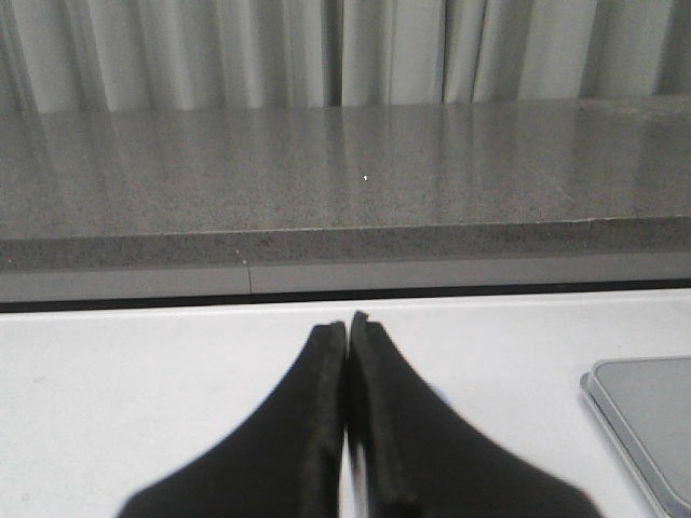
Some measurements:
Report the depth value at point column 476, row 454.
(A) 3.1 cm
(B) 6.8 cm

B

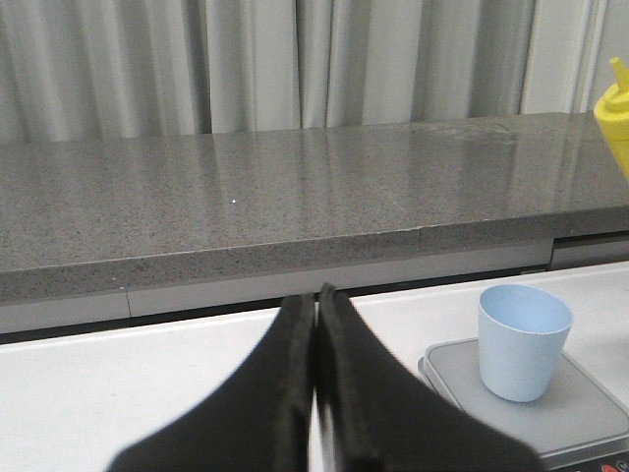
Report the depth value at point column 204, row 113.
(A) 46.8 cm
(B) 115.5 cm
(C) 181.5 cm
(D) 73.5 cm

B

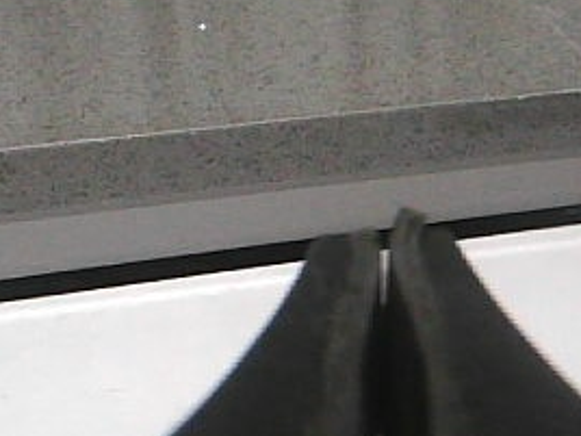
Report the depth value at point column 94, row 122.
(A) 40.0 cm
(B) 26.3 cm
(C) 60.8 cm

C

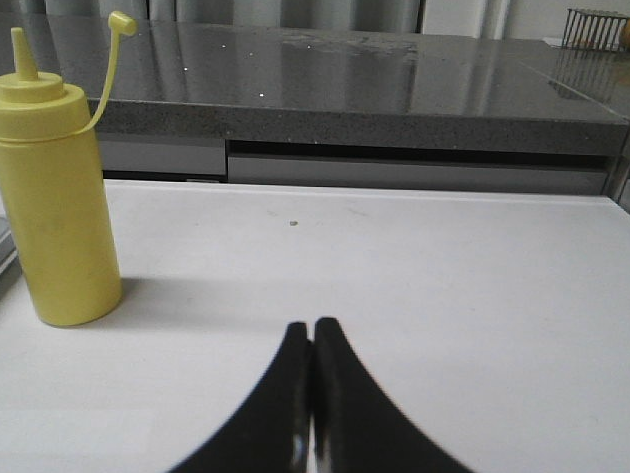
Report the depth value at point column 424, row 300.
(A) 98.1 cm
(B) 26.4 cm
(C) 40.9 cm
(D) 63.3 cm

C

